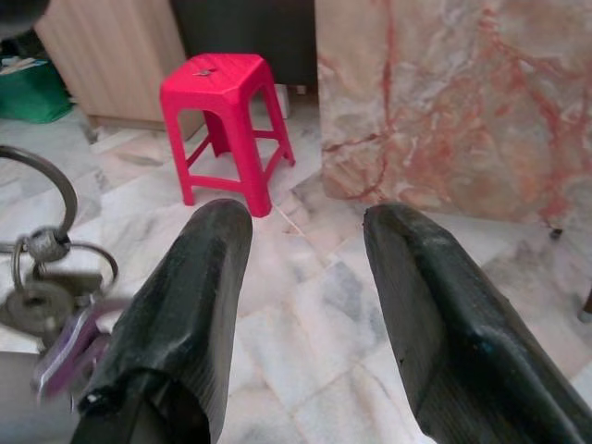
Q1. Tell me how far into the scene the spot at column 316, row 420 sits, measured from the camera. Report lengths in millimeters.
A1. 792 millimetres

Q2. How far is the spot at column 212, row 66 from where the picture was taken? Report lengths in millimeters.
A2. 1139 millimetres

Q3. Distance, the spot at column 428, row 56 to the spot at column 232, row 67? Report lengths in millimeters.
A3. 645 millimetres

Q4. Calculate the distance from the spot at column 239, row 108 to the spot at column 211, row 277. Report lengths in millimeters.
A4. 1025 millimetres

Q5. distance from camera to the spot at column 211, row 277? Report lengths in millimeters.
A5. 64 millimetres

